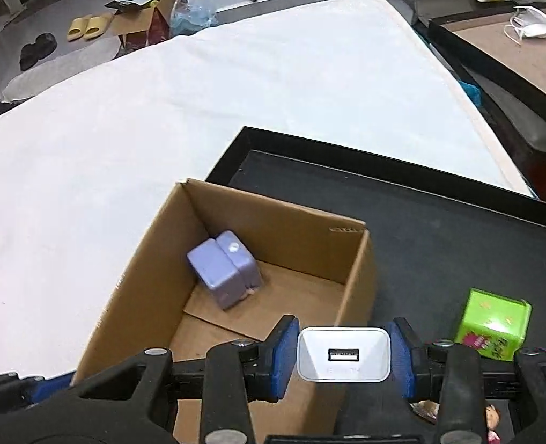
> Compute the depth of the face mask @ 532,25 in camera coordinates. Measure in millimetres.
557 millimetres
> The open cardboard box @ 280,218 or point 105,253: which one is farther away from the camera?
point 105,253
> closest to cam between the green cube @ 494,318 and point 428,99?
the green cube @ 494,318
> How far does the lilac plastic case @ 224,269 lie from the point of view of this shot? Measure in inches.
12.4 inches
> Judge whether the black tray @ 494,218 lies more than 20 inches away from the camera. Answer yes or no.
no
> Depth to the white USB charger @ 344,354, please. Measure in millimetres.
124 millimetres
